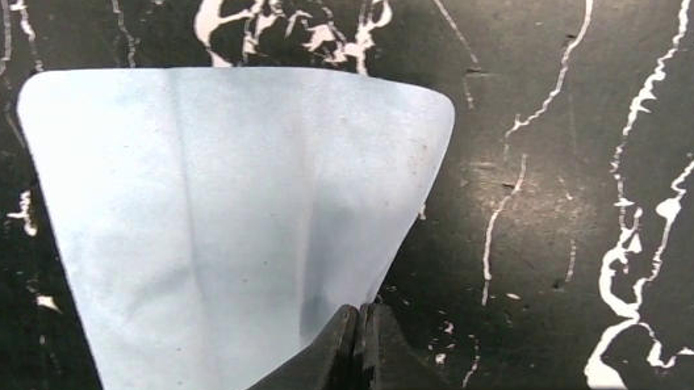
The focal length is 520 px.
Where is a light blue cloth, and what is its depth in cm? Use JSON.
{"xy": [230, 204], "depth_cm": 17.0}
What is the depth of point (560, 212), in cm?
16.8
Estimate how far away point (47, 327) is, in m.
0.192
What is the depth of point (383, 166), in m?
0.162
